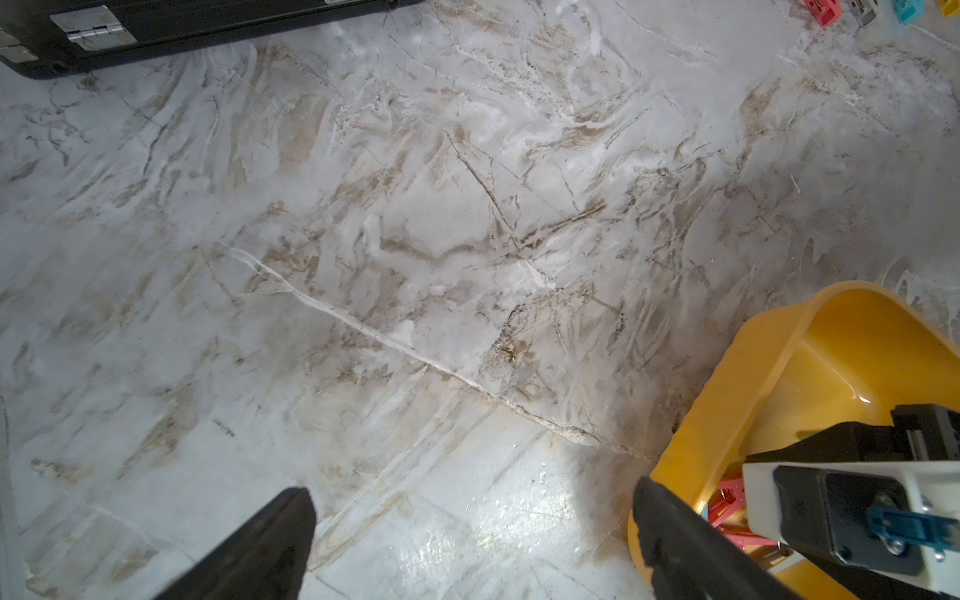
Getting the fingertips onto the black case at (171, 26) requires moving 20.4 cm left, 14.6 cm up and 22.2 cm forward.
